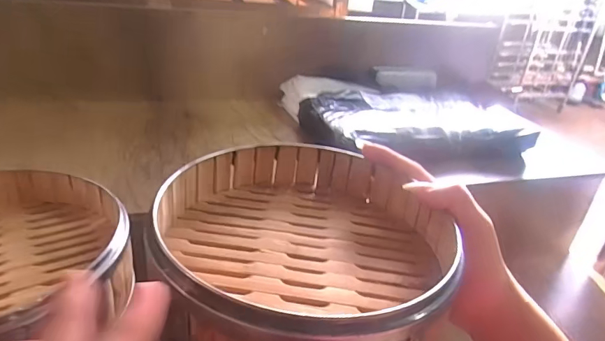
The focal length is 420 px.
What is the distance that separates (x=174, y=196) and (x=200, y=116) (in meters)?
0.484

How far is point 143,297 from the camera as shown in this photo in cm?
20.3

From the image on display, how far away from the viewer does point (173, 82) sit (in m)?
0.847

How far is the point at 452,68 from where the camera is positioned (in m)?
1.054

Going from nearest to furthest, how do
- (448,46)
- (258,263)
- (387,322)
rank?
(387,322) → (258,263) → (448,46)

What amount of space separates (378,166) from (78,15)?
2.173 ft

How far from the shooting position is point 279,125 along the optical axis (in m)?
0.775

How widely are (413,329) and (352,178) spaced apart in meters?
0.185

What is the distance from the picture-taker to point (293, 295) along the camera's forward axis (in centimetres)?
27.0

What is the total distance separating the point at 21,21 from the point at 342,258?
2.340 feet

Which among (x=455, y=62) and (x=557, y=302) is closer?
(x=557, y=302)

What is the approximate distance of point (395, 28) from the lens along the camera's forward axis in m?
1.057

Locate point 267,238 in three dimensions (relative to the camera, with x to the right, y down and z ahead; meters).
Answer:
(-0.026, 0.051, 0.319)

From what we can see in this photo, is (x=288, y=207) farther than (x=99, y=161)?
No

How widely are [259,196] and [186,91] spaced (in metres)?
0.549

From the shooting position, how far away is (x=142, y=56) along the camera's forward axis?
824mm

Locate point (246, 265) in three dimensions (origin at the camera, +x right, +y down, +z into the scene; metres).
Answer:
(-0.038, 0.065, 0.290)

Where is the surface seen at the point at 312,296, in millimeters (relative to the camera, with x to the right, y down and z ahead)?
(6, 80, 271)

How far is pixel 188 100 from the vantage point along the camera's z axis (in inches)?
33.70

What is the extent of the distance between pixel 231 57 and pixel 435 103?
0.416m

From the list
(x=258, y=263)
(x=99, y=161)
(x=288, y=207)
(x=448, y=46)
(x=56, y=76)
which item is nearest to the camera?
(x=258, y=263)

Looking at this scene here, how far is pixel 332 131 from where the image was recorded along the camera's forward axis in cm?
65.0
